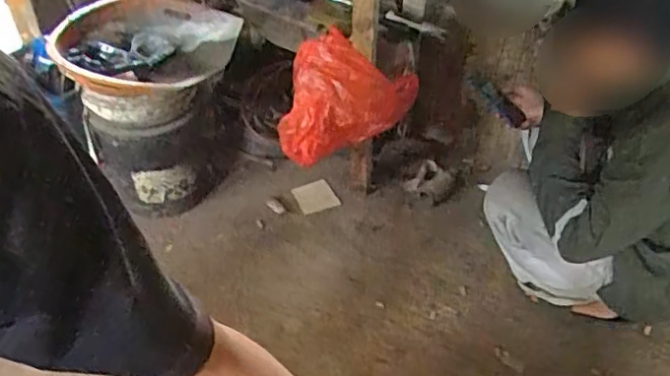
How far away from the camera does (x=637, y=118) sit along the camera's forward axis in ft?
4.060

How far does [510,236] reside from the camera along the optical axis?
130.7 centimetres

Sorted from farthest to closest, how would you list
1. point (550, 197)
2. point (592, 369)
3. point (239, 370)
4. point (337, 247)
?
1. point (337, 247)
2. point (592, 369)
3. point (550, 197)
4. point (239, 370)

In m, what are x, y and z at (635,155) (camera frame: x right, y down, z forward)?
(0.576, -0.063, 1.149)

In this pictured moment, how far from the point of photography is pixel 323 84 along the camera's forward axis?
1.510m

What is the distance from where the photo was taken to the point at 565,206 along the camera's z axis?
122.0 cm

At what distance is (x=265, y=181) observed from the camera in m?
1.890

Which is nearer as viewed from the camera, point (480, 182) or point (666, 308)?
point (666, 308)

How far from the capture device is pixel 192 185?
5.667ft

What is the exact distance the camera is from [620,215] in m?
1.221

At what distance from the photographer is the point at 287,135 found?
1656 mm

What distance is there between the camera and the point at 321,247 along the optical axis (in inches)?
66.75

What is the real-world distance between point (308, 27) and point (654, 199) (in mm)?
952

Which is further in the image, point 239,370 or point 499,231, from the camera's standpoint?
point 499,231

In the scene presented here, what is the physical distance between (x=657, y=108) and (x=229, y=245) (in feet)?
3.465

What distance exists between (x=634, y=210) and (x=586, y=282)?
0.216 m

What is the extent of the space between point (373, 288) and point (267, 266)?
0.973ft

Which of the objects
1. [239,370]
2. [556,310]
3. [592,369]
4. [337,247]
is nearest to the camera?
[239,370]

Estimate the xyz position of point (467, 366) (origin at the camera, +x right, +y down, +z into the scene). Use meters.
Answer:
(0.324, 0.437, 1.463)

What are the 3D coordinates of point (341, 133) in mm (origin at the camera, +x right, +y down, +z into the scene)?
(17, -144, 1573)

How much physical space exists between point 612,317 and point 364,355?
62.2 cm

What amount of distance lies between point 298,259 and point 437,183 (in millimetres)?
567

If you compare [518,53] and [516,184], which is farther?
[518,53]
